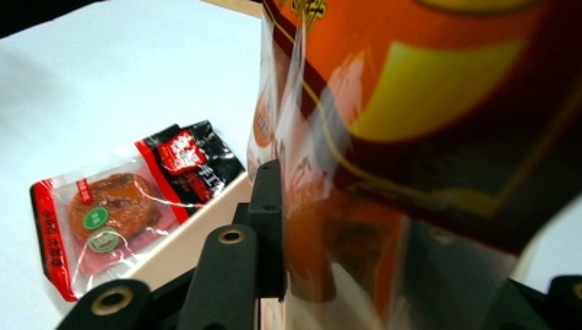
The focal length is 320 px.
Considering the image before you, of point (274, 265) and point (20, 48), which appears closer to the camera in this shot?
point (274, 265)

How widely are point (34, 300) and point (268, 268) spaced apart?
0.712 feet

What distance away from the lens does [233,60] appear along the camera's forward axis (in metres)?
0.396

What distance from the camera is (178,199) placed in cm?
24.2

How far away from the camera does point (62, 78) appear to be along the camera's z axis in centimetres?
39.4

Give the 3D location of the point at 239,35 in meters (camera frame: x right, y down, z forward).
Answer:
(-0.071, -0.181, 0.437)

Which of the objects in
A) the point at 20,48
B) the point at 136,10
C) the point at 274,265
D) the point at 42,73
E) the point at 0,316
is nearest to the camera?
the point at 274,265

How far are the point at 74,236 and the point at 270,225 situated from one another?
0.663ft

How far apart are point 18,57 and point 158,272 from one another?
0.456m

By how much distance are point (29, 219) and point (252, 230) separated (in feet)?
0.880

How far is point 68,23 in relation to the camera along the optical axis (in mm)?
505

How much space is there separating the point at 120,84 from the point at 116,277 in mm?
250

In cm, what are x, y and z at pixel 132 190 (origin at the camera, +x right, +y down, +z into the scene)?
(-12.1, 1.9, 24.0)

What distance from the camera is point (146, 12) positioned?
0.515m

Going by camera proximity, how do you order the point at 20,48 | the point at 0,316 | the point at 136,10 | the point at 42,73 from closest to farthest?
the point at 0,316 → the point at 42,73 → the point at 20,48 → the point at 136,10

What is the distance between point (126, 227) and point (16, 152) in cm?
18.6

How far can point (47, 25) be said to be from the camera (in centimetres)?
50.5

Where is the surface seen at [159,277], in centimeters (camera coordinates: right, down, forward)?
(-7.5, 6.4, 18.0)

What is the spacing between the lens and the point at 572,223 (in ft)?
0.746

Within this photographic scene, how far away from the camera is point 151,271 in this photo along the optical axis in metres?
0.174

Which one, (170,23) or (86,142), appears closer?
(86,142)

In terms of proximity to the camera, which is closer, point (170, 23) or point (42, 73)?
point (42, 73)

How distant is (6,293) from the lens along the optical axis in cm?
21.4
